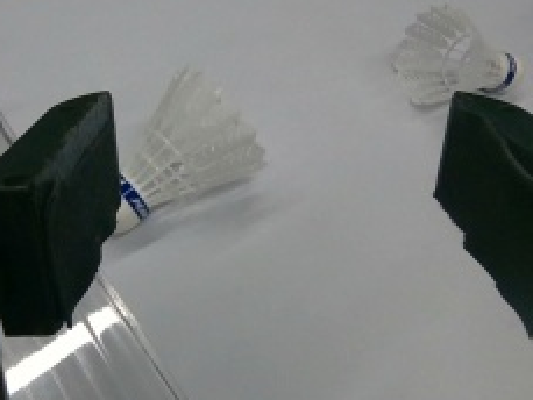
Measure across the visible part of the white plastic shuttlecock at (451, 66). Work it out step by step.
True size: about 5.5 cm
Edge pixels: (419, 104), (479, 35)
Size in pixels = sqrt((479 - 419)^2 + (104 - 35)^2) = 91 px
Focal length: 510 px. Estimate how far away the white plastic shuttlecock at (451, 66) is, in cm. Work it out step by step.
Distance = focal length * true size / size in pixels = 510 * 5.5 / 91 = 30.8 cm
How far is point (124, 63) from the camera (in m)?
0.321
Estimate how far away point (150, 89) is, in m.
0.308
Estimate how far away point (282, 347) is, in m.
0.209
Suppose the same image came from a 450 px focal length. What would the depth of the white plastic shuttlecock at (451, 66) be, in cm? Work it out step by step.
Distance = focal length * true size / size in pixels = 450 * 5.5 / 91 = 27.2 cm
